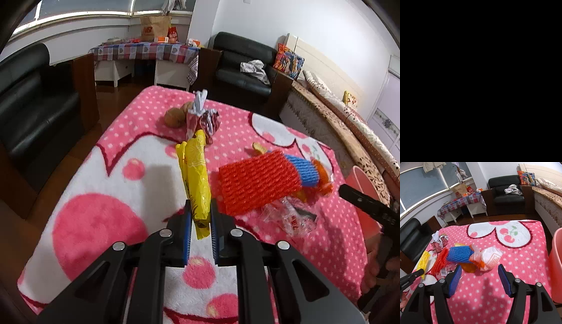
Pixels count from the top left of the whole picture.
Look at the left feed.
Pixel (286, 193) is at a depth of 0.149 meters.
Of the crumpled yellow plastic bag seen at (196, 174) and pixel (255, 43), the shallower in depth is the crumpled yellow plastic bag seen at (196, 174).
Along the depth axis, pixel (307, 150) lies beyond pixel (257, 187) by 0.141 meters.
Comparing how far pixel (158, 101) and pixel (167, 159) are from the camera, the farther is pixel (158, 101).
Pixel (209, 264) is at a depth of 0.121 meters.
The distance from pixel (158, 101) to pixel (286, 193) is 0.275 meters.
